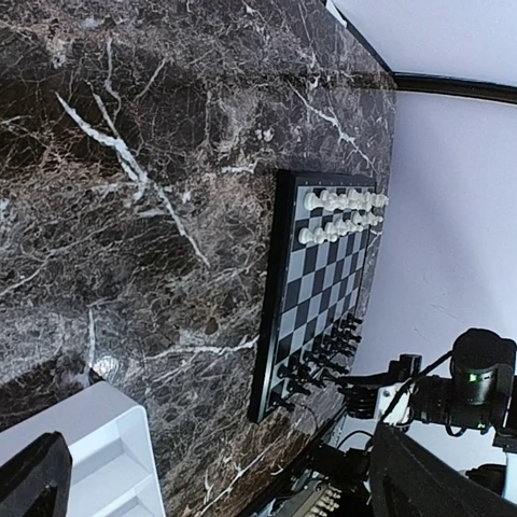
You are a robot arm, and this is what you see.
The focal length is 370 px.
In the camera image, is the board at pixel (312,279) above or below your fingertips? above
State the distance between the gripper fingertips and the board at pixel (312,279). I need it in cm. 33.6
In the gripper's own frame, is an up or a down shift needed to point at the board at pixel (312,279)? down
